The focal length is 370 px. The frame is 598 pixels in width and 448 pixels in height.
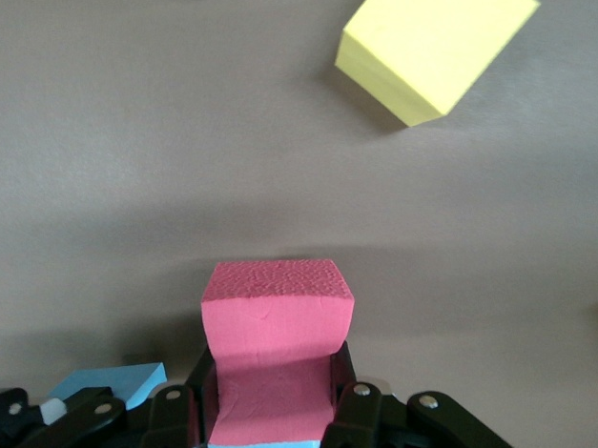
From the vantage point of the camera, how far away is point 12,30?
225mm

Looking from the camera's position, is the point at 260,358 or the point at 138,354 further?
the point at 138,354

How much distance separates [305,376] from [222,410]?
3.4cm

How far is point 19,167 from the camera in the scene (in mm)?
238

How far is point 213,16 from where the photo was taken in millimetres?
219

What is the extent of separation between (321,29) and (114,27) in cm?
12.5

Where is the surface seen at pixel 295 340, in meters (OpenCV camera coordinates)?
(-0.001, 0.044, 0.137)

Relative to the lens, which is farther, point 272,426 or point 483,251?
point 483,251

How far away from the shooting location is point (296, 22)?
0.713ft

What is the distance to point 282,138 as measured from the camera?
229mm

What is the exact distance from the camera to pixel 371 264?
0.786 feet

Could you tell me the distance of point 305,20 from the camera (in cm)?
21.7

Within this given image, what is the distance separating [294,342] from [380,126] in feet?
0.479

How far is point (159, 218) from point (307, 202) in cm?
9.7

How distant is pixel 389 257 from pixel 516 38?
15.1cm

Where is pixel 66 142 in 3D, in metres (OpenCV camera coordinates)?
(-0.148, -0.052, 0.234)

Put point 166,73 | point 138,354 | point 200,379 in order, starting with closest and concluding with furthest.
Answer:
point 200,379, point 166,73, point 138,354

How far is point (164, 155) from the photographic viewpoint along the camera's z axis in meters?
0.233

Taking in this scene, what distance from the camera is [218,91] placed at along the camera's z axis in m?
0.226

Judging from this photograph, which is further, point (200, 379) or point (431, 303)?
point (431, 303)

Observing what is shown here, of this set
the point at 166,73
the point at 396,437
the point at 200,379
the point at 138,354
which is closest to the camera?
the point at 396,437

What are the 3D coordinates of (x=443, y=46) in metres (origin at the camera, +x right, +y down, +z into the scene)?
(0.063, -0.078, 0.160)

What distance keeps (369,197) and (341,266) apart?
48mm
